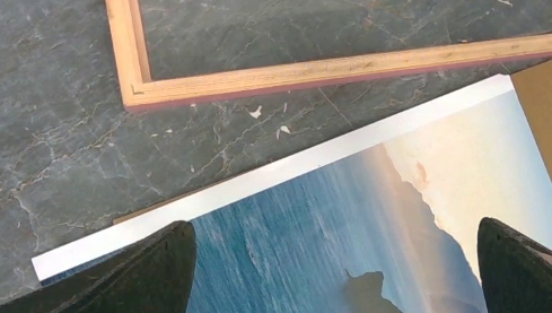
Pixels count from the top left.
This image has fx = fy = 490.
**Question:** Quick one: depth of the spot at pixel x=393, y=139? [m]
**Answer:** About 0.386 m

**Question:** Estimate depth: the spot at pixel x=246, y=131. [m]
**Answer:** About 0.376 m

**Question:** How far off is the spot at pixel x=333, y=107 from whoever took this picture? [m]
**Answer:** About 0.387 m

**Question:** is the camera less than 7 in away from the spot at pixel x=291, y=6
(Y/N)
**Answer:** N

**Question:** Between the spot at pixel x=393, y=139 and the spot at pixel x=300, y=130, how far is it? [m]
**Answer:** About 0.075 m

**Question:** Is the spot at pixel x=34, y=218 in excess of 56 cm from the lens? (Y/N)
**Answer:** N

